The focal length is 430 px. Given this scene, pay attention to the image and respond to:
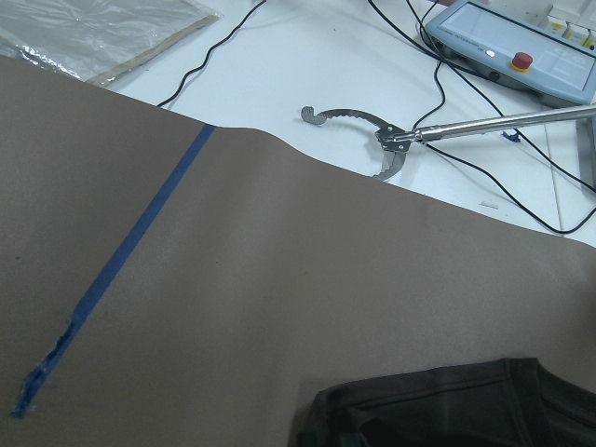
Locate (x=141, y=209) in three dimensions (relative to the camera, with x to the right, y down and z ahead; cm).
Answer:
(-11.4, -1.2, 31.5)

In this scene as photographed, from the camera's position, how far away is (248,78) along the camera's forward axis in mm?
622

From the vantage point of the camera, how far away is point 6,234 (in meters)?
0.28

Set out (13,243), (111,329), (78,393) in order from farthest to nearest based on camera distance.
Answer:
(13,243)
(111,329)
(78,393)

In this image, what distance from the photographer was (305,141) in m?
0.56

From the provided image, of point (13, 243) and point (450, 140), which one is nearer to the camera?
point (13, 243)

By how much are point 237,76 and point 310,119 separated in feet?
0.43

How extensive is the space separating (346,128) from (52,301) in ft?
1.41

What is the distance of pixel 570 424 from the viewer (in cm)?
27.1

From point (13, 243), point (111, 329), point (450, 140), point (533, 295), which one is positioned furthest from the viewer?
point (450, 140)

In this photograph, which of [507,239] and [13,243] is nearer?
[13,243]

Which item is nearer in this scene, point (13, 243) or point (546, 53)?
point (13, 243)

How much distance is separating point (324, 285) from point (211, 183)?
12.1cm

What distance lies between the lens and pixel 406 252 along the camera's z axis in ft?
1.09

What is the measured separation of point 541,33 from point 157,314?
884 millimetres

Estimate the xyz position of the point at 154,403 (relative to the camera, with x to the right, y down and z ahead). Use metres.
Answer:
(-0.079, 0.097, 0.236)

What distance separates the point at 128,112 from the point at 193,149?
7.1 centimetres

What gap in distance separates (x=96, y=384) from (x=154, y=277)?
72 mm

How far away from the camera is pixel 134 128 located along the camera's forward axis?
36.5cm

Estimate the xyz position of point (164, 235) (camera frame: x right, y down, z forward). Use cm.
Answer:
(-9.4, 0.6, 30.5)

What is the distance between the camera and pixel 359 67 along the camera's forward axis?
0.69 metres

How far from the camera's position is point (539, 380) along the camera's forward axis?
28.4 cm

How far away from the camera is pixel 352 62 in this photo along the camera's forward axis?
698 millimetres
